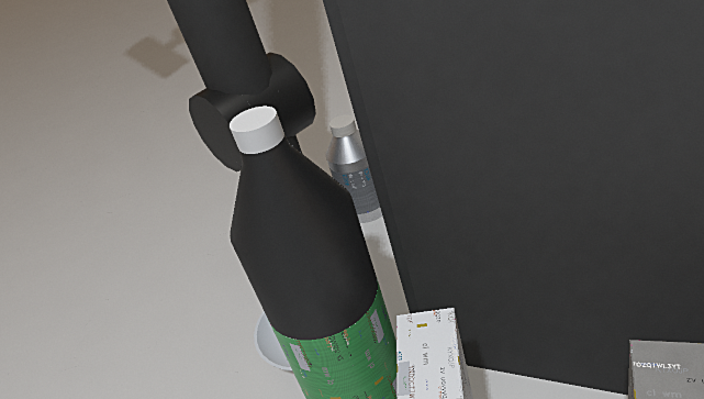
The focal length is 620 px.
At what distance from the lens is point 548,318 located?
1.607ft

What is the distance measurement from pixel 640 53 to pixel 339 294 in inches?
9.34

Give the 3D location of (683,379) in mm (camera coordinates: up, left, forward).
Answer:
(-103, -189, 344)

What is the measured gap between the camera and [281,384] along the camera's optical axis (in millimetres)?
613

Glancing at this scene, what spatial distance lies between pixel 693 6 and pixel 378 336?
0.981 feet

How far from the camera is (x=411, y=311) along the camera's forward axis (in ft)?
1.865

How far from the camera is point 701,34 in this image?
0.312m

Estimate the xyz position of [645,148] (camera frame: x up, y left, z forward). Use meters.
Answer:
(0.030, -0.176, 0.364)

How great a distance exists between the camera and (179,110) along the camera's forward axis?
3.971ft

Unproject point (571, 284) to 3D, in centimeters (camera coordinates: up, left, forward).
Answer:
(-6.4, -16.5, 45.7)

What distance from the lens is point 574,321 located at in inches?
18.90

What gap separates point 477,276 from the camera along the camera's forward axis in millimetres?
493

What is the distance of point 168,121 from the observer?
1.182 metres

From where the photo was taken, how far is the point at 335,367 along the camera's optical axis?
456 millimetres
